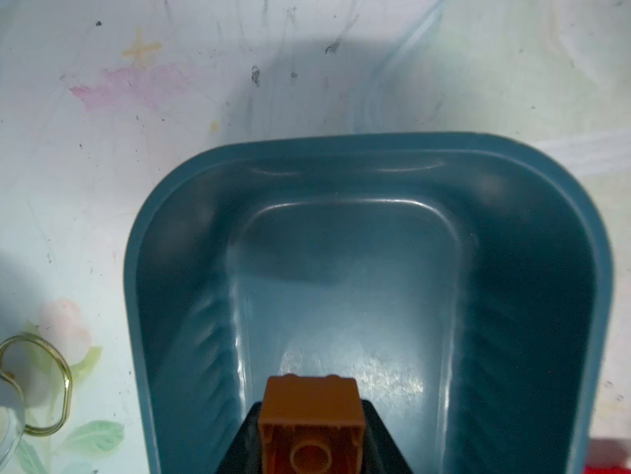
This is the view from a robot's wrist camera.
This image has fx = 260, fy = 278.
The camera sees the brown brick at pixel <312, 414> at a depth of 7.3 centimetres.
The depth of the surface at <182, 68> is 15.2 centimetres.
The teal tub at pixel <350, 287> sits 15.3 centimetres from the camera.
Measured point to point, the teal tub at pixel <350, 287> and the brown brick at pixel <312, 414> are 8.5 centimetres apart.
In this photo, of the surface at <280, 379> and the surface at <388, 265>, the more distant one is the surface at <388, 265>.
The scene depth at the surface at <568, 224> is 8.4 centimetres.
The surface at <275, 460> appears at a camera distance of 7.4 centimetres.
